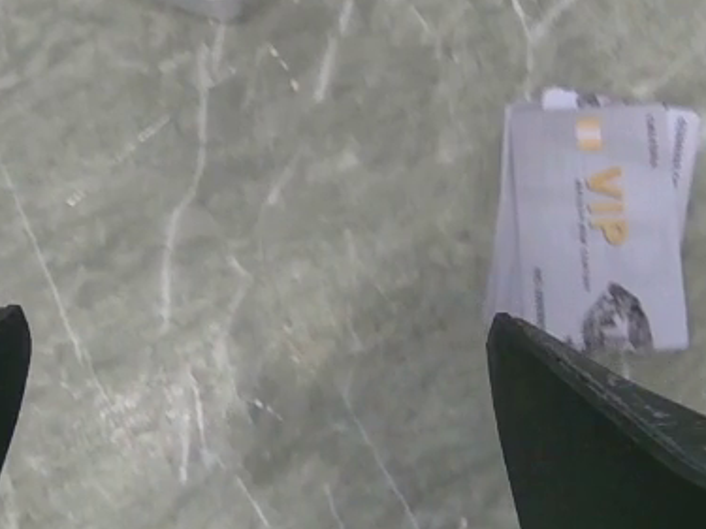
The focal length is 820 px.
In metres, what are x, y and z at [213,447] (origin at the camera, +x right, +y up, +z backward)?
(-0.051, -0.067, -0.297)

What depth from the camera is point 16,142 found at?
0.31 metres

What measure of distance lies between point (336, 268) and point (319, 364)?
36 millimetres

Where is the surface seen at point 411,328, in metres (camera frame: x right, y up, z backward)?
(0.020, -0.023, -0.300)

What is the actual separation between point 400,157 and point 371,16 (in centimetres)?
5.7

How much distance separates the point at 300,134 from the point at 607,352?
0.14m

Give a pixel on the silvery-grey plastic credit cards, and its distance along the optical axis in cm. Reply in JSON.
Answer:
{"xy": [595, 223], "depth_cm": 29.0}

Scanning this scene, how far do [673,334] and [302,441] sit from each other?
0.438 ft

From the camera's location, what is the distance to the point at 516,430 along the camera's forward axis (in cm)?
13.6

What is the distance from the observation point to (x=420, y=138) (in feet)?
1.01

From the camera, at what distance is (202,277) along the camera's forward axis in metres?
0.30

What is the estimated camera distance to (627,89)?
309mm

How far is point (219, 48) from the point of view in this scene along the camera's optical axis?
312 mm

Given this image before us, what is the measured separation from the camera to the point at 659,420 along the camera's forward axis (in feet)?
0.33

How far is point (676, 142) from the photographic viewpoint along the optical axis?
0.962ft
